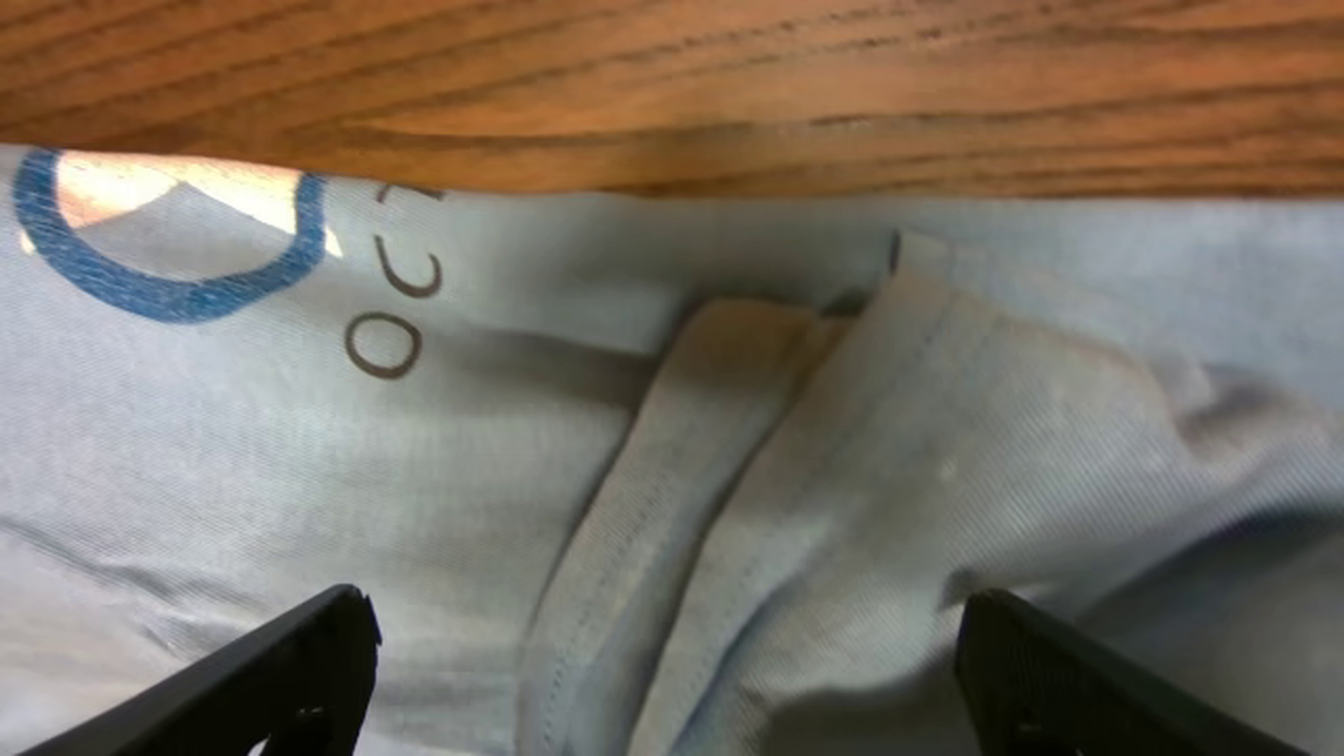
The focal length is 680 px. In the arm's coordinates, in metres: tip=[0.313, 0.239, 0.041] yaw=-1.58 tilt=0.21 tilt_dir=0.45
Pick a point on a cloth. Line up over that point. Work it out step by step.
Cloth: pixel (668, 437)
Going straight down, the gripper lands at: (684, 515)
Gap right in the image ≈ -0.003 m
Gap up in the image ≈ 0.014 m
Image right, in the arm's axes = (cos(yaw), sin(yaw)) = (cos(-1.58), sin(-1.58)) = (-0.009, -1.000)
Image up, in the arm's axes = (-sin(yaw), cos(yaw)) = (1.000, -0.009)
Move = gap right × image right + gap up × image up = -0.003 × (-0.009, -1.000) + 0.014 × (1.000, -0.009) = (0.014, 0.003) m
Target = tip + move = (0.313, 0.239) + (0.014, 0.003) = (0.327, 0.242) m
Length of the move = √(0.014² + 0.003²) = 0.014 m
Lined up already (within 0.02 m)? 0.014 < 0.02, so yes
